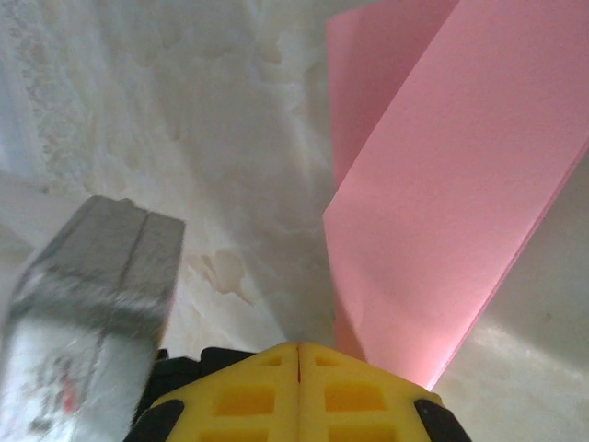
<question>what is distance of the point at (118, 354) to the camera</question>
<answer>Approximately 6.6 cm</answer>
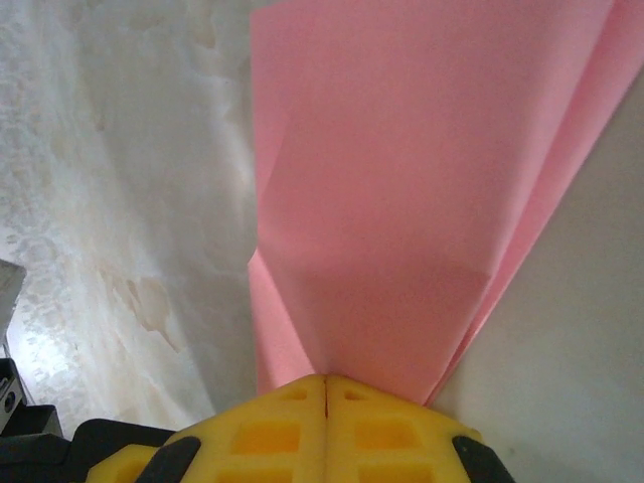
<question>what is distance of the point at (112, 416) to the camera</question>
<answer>Approximately 24.6 cm</answer>
